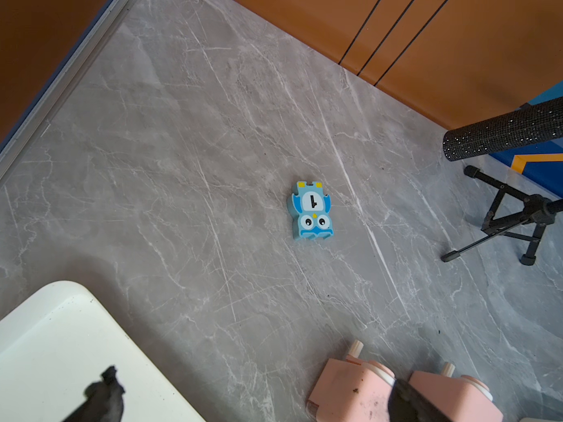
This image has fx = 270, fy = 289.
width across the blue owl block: 5.4 cm
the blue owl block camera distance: 34.7 cm
